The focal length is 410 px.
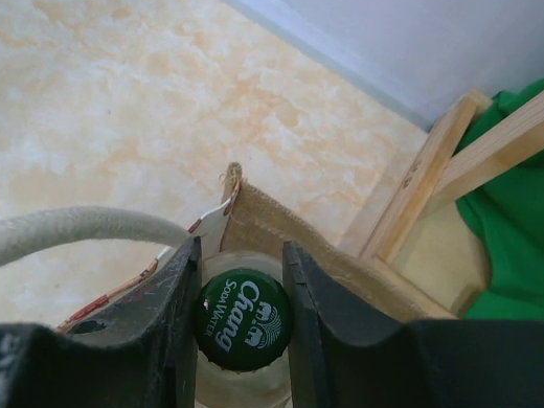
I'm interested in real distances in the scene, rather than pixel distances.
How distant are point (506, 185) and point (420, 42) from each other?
165 millimetres

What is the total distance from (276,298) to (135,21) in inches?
15.37

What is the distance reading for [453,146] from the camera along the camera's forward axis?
379 millimetres

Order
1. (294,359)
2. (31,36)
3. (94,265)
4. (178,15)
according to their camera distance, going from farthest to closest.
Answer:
(178,15) > (31,36) > (94,265) > (294,359)

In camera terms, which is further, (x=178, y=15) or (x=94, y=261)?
(x=178, y=15)

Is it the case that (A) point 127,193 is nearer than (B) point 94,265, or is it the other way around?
(B) point 94,265

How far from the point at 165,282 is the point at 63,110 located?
0.324 meters

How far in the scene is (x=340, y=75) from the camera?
0.448 m

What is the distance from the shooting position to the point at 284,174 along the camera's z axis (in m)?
0.389

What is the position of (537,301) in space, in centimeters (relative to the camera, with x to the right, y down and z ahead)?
(23.5, 8.6, 37.0)

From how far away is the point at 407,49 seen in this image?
0.425 meters

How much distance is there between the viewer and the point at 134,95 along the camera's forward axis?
38.0cm

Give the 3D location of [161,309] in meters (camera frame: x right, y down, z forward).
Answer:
(-0.022, 0.021, 0.082)

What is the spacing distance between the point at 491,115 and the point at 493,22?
0.085m

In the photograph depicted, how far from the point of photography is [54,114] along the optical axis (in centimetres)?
35.6

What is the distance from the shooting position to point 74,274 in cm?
31.6

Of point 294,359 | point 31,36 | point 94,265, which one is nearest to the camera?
point 294,359

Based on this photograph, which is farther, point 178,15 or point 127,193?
point 178,15

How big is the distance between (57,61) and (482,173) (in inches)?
15.08

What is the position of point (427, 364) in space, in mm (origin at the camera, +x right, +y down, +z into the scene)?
(13, 13, 35)

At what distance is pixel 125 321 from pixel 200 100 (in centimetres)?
34.6

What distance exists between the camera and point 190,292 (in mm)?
104

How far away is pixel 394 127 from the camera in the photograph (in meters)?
0.440
